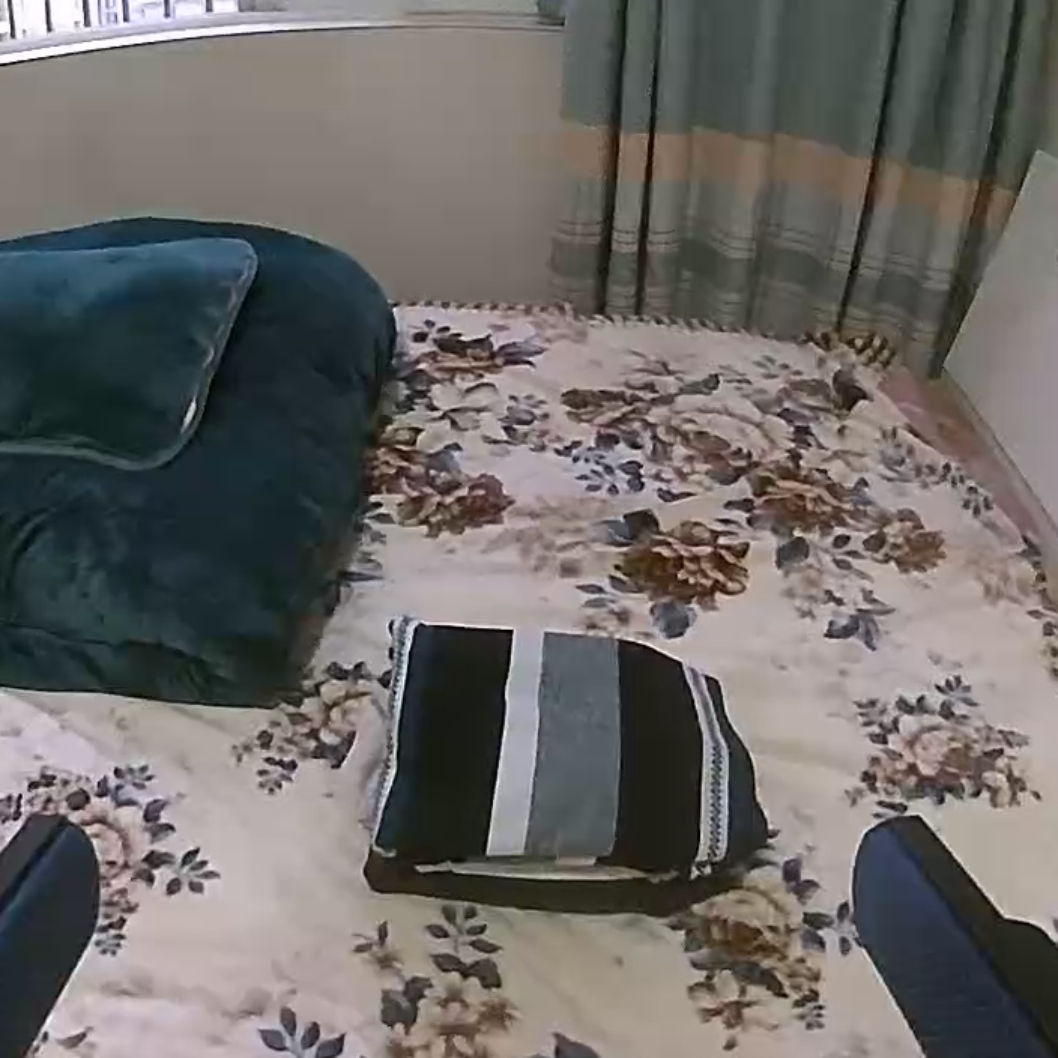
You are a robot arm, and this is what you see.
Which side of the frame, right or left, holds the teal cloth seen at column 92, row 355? left
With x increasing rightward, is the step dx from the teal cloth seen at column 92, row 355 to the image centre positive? yes
